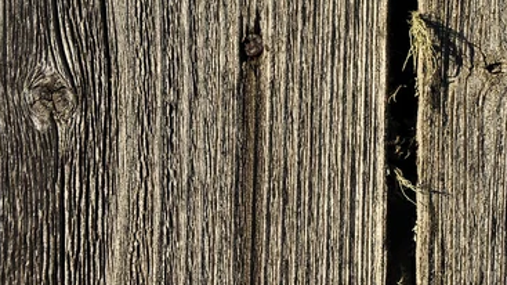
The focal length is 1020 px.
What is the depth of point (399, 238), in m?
0.347
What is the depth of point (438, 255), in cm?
34.0
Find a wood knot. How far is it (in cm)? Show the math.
Position in the image: (50, 100)
Edges: (46, 71), (51, 125)
Size in the image = sqrt((51 - 46)^2 + (125 - 71)^2) = 54 px
Actual size: about 1.8 cm
Distance = focal length * actual size / size in the image = 1020 * 1.8 / 54 = 34.0 cm
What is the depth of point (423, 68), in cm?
33.8
